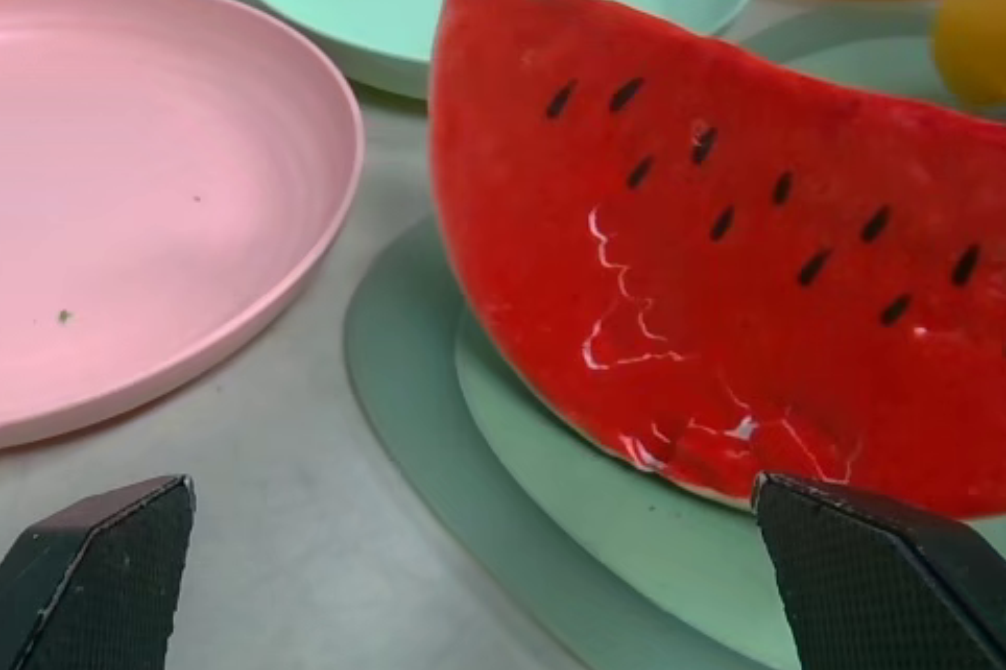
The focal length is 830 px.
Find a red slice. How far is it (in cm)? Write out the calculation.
Pixel: (735, 264)
Edge pixels: (675, 482), (814, 77)
Span in the image = √((814 − 675)² + (482 − 77)²) = 428 px
True span ≈ 7.7 cm
Depth = focal length × true span / span in the image = 830 × 7.7 / 428 = 14.9 cm
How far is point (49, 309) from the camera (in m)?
0.21
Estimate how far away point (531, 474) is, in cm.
17.7
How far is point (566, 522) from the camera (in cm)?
17.0
